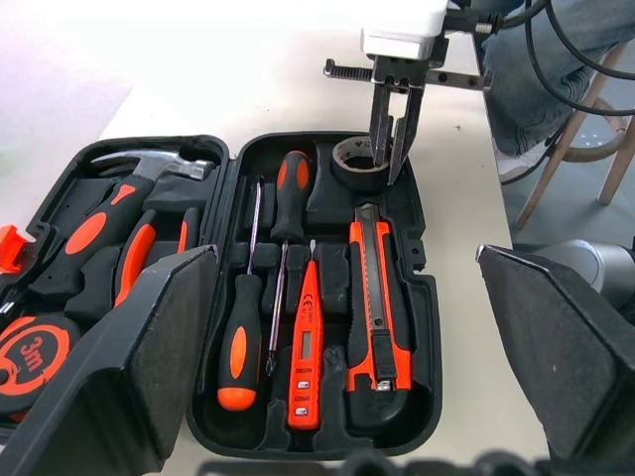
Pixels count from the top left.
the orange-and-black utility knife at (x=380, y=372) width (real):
3 cm
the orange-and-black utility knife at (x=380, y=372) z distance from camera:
21 cm
